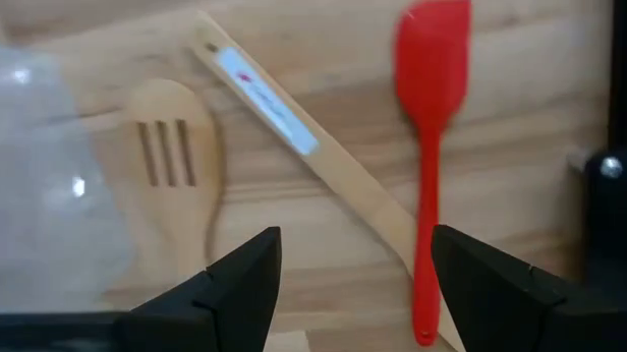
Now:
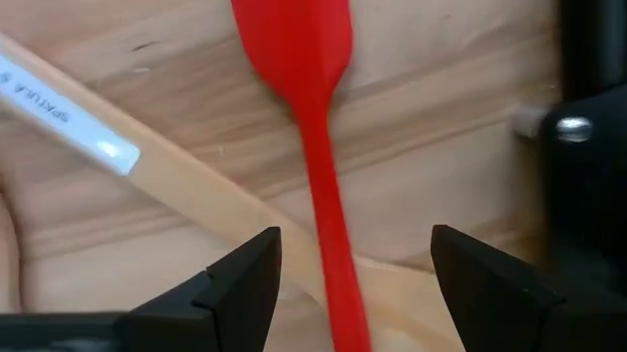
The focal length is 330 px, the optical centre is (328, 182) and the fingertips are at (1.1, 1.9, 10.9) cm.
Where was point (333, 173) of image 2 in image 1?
[437, 175]
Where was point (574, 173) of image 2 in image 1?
[610, 198]
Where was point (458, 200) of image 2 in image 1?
[521, 210]
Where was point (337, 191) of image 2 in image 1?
[436, 188]
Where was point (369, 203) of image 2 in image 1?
[458, 201]
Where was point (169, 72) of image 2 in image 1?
[342, 95]
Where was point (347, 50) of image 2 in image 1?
[463, 95]
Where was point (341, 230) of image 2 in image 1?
[434, 216]
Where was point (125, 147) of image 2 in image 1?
[309, 138]
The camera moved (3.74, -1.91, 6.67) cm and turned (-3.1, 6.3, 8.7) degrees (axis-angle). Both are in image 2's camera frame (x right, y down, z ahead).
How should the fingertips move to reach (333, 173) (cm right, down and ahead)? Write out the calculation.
In image 1: (437, 175)
Lens distortion: small
With the camera's turn undone = (437, 175) rotated by (3.1, -6.3, -8.7) degrees = (395, 144)
Disparity in x = 395 − 333 = 62 px
Pixels from centre = 395 − 328 = 67 px
Depth = (focal length × move right − pixels from centre × move ahead) / disparity = (330 × 3.74 − 67 × 6.67) / 62 = (1234.2 − 446.89) / 62 = 787.31 / 62 = 12.7 cm
Right of the camera = (x − centre x) × depth / focal length = (333 − 328) × 12.7 / 330 = 0.2 cm
Down from the camera = (y − centre y) × depth / focal length = (173 − 182) × 12.7 / 330 = -0.3 cm
From the fingertips = (right, down, depth) − fingertips = (0.2, -0.3, 12.7) − (1.1, 1.9, 10.9) = (-0.9, -2.2, 1.8) cm
Is that point where the fingertips would close? no
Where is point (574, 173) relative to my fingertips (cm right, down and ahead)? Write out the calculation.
In image 1: (610, 198)
Lens distortion: small
With the camera's turn undone = (610, 198) rotated by (3.1, -6.3, -8.7) degrees = (551, 143)
Disparity in y = 143 − 173 = -30 px
Pixels from centre = 143 − 182 = -39 px
Depth = (focal length × move down − pixels from centre × move ahead) / disparity = (330 × (-1.91) − (-39) × 6.67) / (-30) = (-630.3 − (-260.13)) / (-30) = -370.17 / (-30) = 12.3 cm
Right of the camera = (x − centre x) × depth / focal length = (574 − 328) × 12.3 / 330 = 9.2 cm
Down from the camera = (y − centre y) × depth / focal length = (173 − 182) × 12.3 / 330 = -0.3 cm
From the fingertips = (right, down, depth) − fingertips = (9.2, -0.3, 12.3) − (1.1, 1.9, 10.9) = (8.1, -2.2, 1.4) cm
Is that point where the fingertips would close? no
